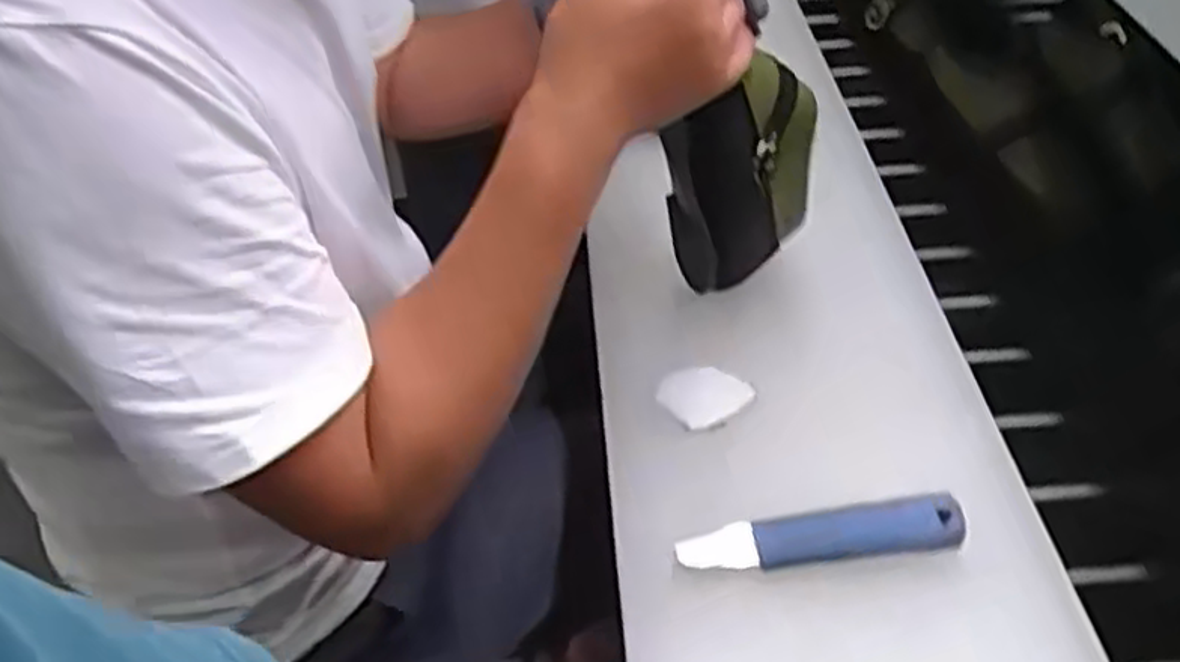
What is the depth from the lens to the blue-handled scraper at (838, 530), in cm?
55.2
